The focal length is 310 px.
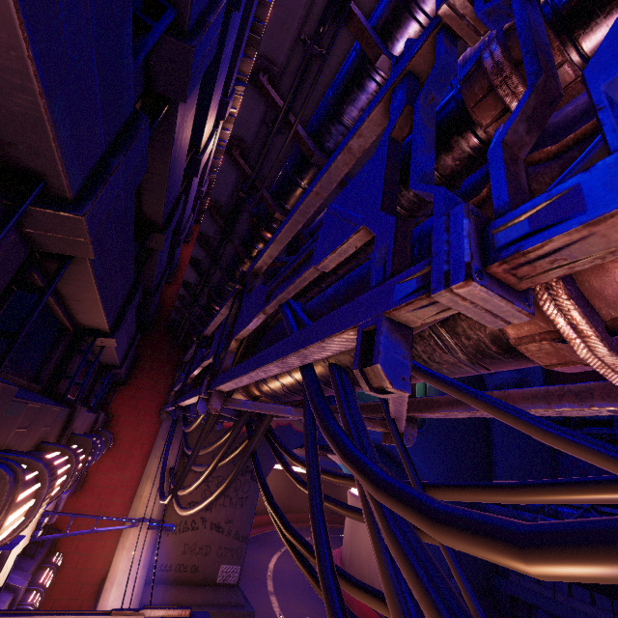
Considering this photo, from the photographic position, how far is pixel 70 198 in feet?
9.17

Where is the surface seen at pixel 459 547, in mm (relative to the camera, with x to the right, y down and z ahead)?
(503, 797, 1034)

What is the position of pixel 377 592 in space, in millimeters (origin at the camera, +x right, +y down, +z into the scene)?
(546, 2275, 2480)

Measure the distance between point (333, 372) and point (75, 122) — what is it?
305 cm

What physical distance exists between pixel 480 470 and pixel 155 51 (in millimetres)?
27970

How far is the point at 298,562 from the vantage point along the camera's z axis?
370cm

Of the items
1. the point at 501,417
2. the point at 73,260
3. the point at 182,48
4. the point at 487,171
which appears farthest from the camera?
the point at 182,48

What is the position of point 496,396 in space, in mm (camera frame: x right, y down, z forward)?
(1720, 800, 2830)

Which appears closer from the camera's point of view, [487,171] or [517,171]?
[517,171]

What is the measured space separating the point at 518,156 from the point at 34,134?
9.81ft

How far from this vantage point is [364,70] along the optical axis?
369 centimetres

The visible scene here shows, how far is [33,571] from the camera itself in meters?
10.3

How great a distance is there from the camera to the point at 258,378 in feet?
11.1

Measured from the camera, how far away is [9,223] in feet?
7.72

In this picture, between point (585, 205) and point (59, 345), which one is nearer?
point (585, 205)

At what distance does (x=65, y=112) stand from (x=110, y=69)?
27.7 inches

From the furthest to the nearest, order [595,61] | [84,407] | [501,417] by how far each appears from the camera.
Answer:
[84,407], [501,417], [595,61]

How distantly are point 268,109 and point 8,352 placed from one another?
498 cm

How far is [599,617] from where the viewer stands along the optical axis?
50.6 feet

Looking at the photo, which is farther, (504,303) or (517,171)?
(517,171)

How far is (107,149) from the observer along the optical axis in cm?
312

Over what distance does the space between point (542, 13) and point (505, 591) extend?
1097 inches

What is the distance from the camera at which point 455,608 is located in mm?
1486
